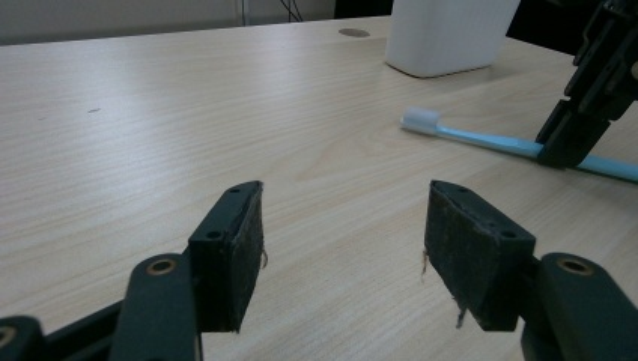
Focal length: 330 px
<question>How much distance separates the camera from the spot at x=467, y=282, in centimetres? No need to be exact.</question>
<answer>8 centimetres</answer>
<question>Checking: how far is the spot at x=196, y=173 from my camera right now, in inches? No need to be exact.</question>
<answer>8 inches</answer>
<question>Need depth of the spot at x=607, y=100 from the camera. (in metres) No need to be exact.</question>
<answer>0.20 metres</answer>
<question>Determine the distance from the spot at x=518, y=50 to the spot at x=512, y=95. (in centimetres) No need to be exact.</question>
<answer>22 centimetres</answer>
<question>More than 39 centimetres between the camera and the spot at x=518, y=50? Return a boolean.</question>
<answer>true</answer>
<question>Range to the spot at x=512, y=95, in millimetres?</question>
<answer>357 millimetres</answer>
